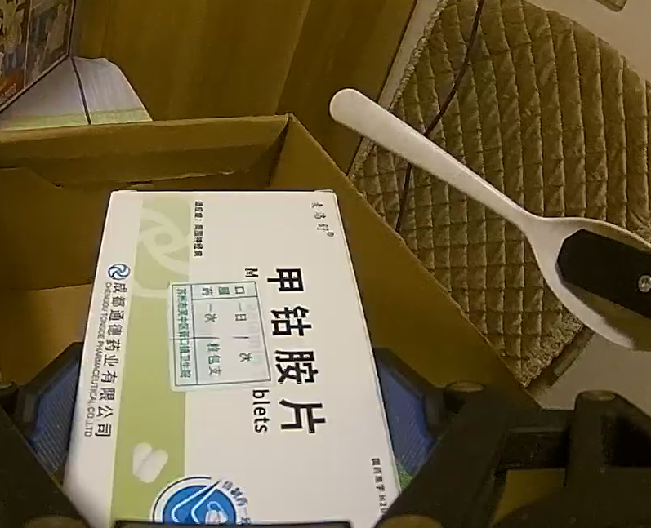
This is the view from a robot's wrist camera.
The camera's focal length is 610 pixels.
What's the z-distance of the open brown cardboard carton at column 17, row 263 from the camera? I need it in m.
0.350m

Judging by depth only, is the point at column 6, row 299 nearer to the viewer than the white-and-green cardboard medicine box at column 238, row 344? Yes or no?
no

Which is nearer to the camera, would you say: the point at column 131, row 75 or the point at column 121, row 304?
the point at column 121, row 304

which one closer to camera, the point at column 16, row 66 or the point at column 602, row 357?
the point at column 16, row 66

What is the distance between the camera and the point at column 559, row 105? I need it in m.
0.666m

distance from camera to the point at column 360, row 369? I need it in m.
0.132m

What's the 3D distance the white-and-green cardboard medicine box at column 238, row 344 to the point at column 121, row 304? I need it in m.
0.030m

